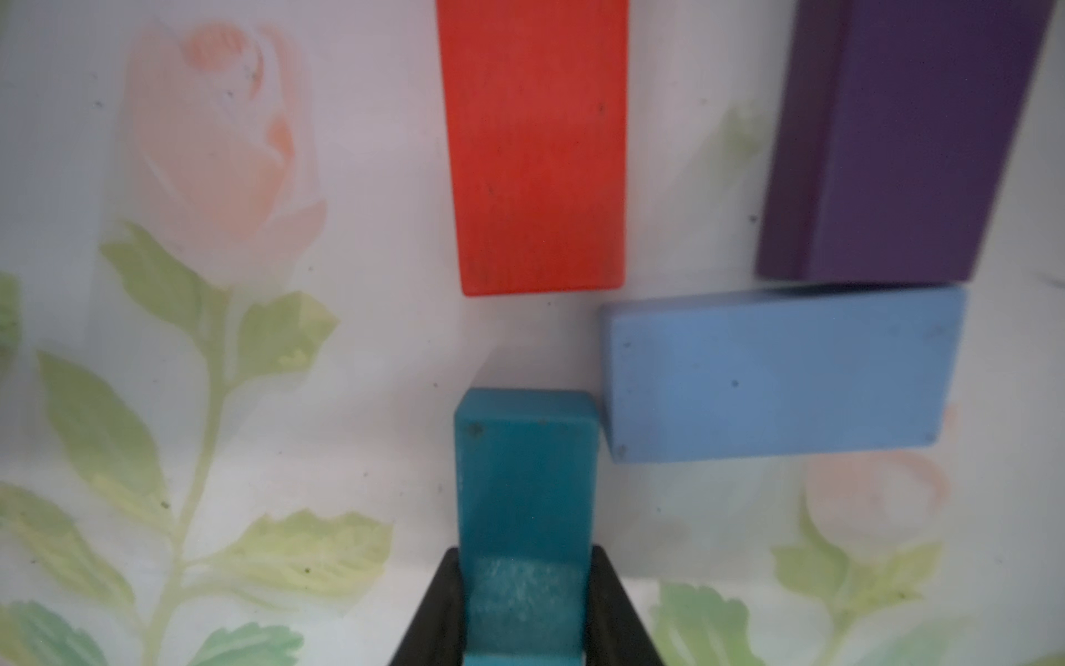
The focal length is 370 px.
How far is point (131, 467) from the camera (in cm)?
9.5
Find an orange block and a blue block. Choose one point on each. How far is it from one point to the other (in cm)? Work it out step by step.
Orange block: pixel (534, 59), depth ≈ 5.5 cm
Blue block: pixel (815, 368), depth ≈ 6.8 cm
Difference in the image plane ≈ 6.7 cm
Depth difference = 6.8 - 5.5 = 1.3 cm
Straight-line distance = √(difference in the image plane² + depth difference²) = √(6.7² + 1.3²) = 6.8 cm
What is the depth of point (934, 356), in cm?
6.6
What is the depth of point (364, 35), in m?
0.068
